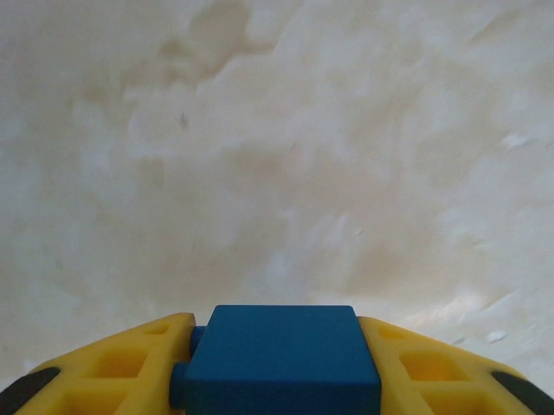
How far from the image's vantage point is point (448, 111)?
0.137 metres

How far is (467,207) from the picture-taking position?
139 millimetres

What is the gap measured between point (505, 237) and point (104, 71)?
0.585 ft

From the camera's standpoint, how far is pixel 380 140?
138 millimetres

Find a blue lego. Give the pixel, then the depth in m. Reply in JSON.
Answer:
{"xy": [281, 356], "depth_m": 0.072}

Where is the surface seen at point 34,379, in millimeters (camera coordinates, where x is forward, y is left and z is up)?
(60, 42, -30)

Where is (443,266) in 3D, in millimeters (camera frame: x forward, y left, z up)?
(140, -71, -23)

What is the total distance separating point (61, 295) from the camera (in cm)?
14.2

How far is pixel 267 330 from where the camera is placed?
3.16 inches

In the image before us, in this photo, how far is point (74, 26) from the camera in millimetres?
137

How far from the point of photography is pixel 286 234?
14.0 cm

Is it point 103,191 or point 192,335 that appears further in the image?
point 103,191

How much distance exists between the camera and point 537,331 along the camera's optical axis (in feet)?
0.461

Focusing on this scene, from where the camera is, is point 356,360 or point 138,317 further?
point 138,317

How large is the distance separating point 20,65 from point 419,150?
16.7 centimetres

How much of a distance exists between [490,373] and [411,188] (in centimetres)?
8.7

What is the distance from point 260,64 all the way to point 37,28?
0.303 ft

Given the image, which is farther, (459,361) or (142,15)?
(142,15)
